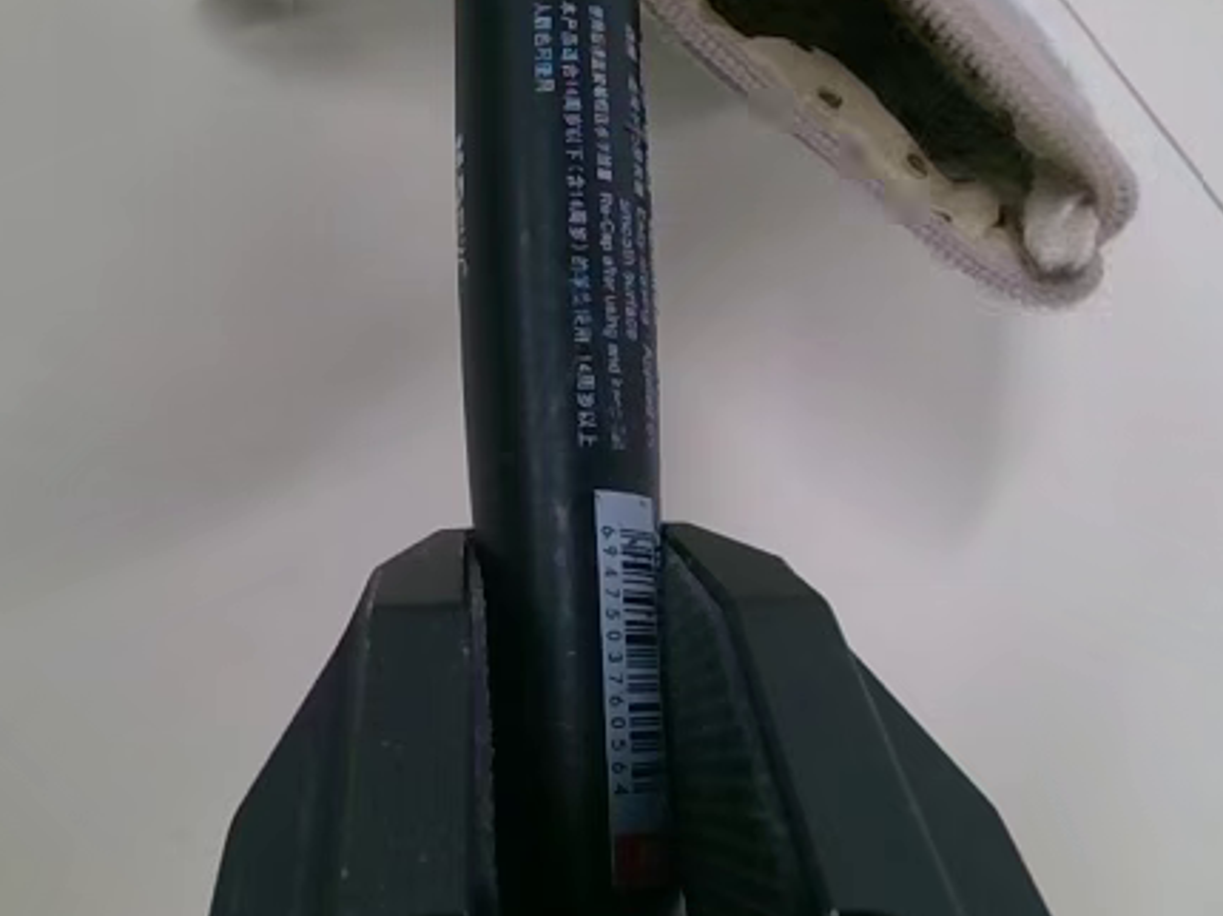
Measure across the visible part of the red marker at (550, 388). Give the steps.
Actual size ≈ 1.6 cm
Edges: (463, 393), (656, 384)
Size in pixels = √((656 - 463)² + (393 - 384)²) = 193 px
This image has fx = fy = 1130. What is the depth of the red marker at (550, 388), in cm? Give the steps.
Depth = focal length × actual size / size in pixels = 1130 × 1.6 / 193 = 9.4 cm
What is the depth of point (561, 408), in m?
0.09
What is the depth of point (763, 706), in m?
0.07
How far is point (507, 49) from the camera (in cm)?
9.5
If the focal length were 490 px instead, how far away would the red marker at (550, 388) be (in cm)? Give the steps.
Depth = focal length × actual size / size in pixels = 490 × 1.6 / 193 = 4.1 cm
